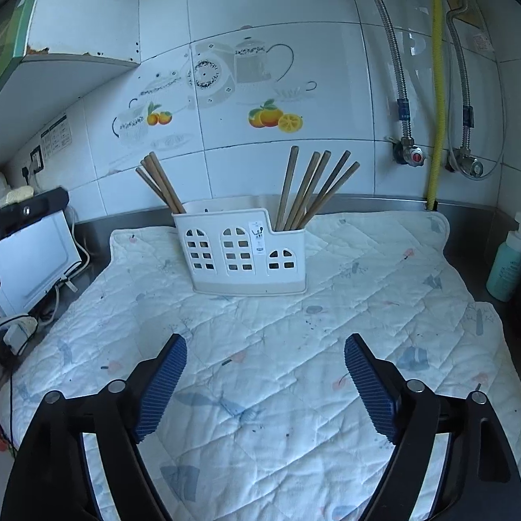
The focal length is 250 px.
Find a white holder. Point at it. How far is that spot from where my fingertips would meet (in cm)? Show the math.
Where the fingertips would meet: at (266, 340), depth ≈ 12.9 cm
White holder: at (234, 254), depth ≈ 35.6 cm
Forward = object depth − fingertip depth = 35.6 − 12.9 = 22.7 cm
Right of the fingertips ≈ -4.4 cm
Down from the fingertips ≈ -6.3 cm
Straight-line distance = √(forward² + right² + down²) = √(22.7² + (-4.4)² + (-6.3)²) = 24.0 cm
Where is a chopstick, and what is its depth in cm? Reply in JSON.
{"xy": [294, 210], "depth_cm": 30.4}
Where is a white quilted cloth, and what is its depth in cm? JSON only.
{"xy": [265, 431], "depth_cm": 20.1}
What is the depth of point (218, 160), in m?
0.452
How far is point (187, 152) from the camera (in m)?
0.450
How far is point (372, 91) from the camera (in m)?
0.323
